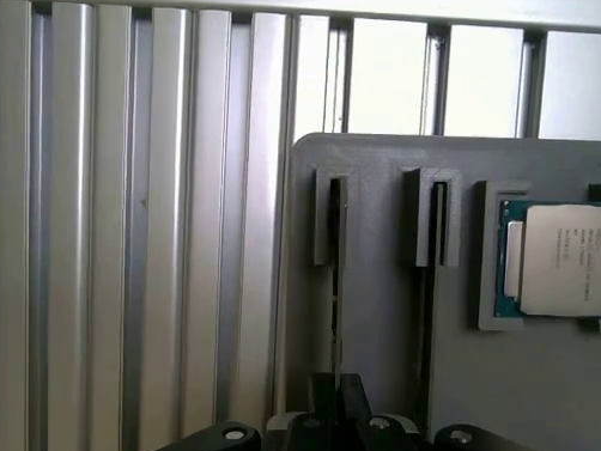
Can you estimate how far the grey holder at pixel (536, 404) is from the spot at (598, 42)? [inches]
Around 5.9 in.

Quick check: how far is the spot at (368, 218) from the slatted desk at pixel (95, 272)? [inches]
Looks like 4.5 in.

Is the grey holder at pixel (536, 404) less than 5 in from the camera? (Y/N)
N

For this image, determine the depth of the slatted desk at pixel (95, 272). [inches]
I'd estimate 7.6 in.

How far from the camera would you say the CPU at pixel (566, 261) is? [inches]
I'd estimate 6.9 in.

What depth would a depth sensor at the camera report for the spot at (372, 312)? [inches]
7.4 in from the camera.

